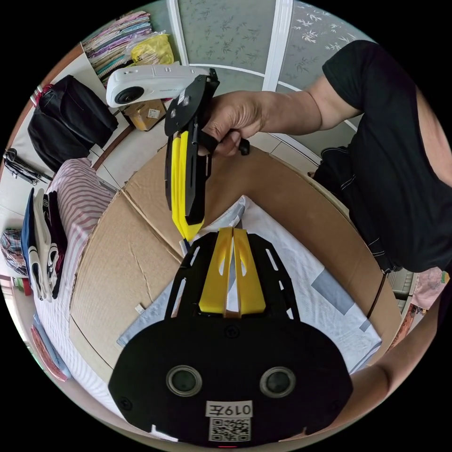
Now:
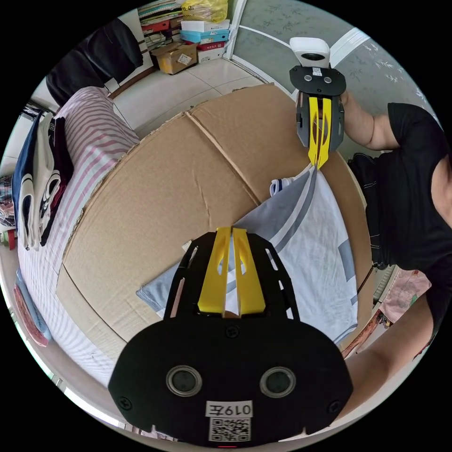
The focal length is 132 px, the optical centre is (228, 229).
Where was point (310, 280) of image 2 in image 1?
hidden
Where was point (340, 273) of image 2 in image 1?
[326, 311]
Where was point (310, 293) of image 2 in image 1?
hidden
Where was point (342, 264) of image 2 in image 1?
[327, 301]
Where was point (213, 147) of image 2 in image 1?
[140, 217]
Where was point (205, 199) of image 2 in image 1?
[140, 266]
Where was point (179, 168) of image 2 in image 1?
[120, 242]
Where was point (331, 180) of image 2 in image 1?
[278, 205]
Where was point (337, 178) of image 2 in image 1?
[288, 198]
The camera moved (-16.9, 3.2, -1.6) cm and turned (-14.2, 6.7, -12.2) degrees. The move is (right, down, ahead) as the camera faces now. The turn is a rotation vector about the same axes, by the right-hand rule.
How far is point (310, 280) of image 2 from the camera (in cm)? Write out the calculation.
Same point in image 1: hidden, so can't triangulate
Depth by eye ≈ 26.9 cm
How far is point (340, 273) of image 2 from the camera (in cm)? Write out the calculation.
Same point in image 1: (326, 311)
Lens distortion: too large to triangulate
Depth by eye ≈ 28.4 cm
